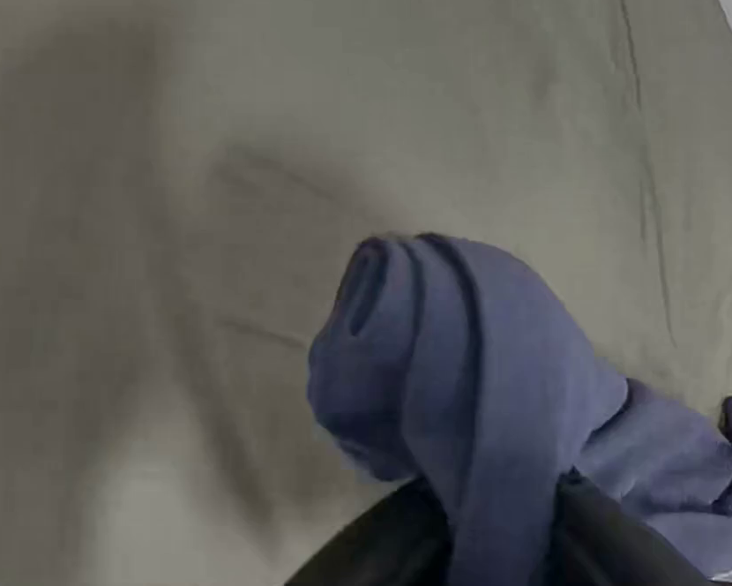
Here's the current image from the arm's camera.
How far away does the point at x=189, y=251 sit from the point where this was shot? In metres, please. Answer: It's about 0.135 m away.
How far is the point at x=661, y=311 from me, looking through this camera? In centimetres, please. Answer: It's about 31.3 cm away.
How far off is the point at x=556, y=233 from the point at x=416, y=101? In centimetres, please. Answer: Roughly 10.4 cm in a straight line.
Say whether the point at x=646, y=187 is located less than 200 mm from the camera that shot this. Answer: no
